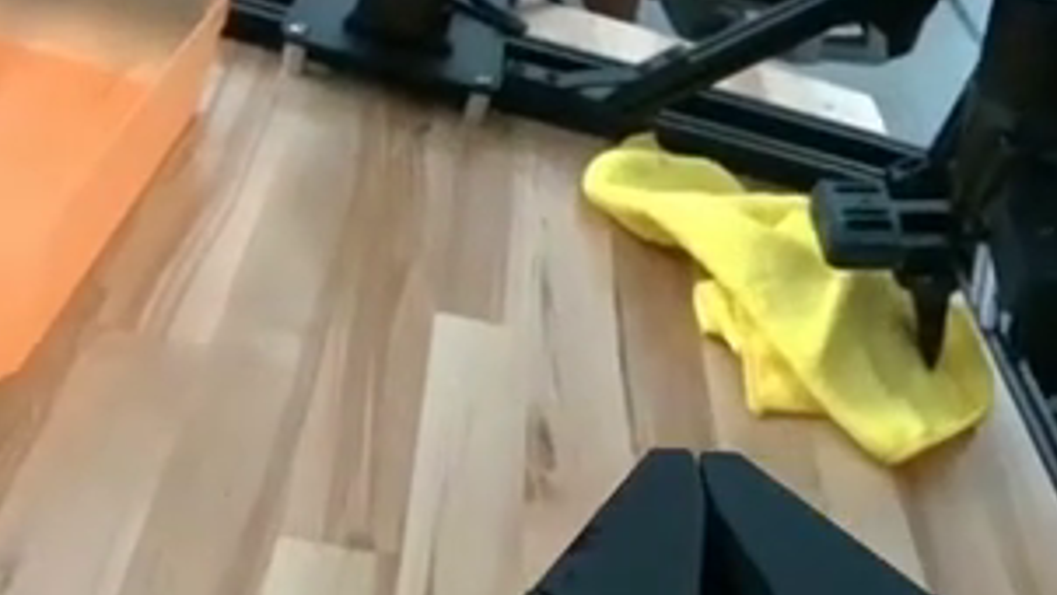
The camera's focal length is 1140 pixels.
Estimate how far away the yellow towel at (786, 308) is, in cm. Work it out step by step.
Physical size ≈ 24.0 cm
Edges: (590, 170), (959, 430)
Size in the image = √((959 − 590)² + (430 − 170)²) = 451 px
Depth = focal length × physical size / size in the image = 1140 × 24.0 / 451 = 60.7 cm
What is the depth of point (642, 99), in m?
0.702
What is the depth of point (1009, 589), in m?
0.498
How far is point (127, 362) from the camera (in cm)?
43.9
